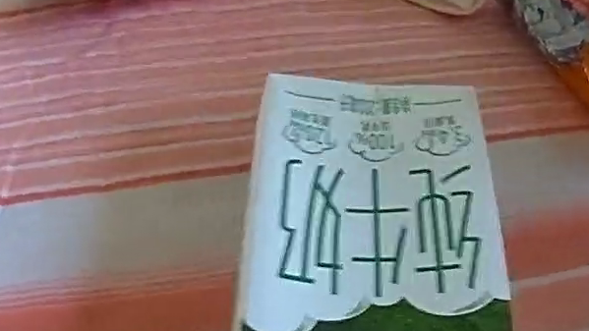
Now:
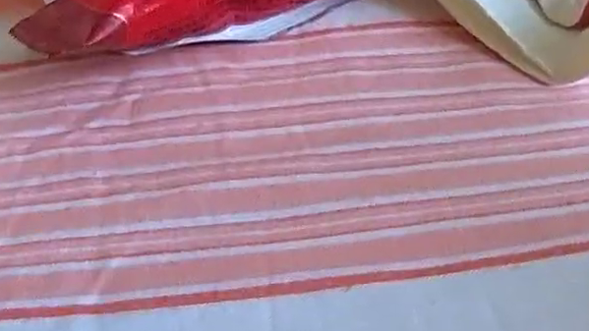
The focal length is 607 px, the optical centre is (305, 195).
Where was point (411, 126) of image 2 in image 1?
[346, 51]
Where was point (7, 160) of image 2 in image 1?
[18, 83]
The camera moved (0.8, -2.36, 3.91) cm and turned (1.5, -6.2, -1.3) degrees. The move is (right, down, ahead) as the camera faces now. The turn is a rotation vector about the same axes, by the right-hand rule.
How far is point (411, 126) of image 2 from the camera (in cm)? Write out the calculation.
Match in image 1: (346, 51)
Lens distortion: small
With the camera's turn undone = (346, 51) rotated by (-1.5, 6.2, 1.3) degrees = (415, 68)
Disparity in y = 68 − 126 = -58 px
Pixels from centre = 68 − 195 = -127 px
Depth = (focal length × move down − pixels from centre × move ahead) / disparity = (607 × (-2.36) − (-127) × 3.91) / (-58) = (-1432.52 − (-496.57)) / (-58) = -935.95 / (-58) = 16.1 cm
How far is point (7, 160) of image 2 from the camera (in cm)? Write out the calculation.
Match in image 1: (18, 83)
Lens distortion: too large to triangulate
Depth ≈ 14.8 cm
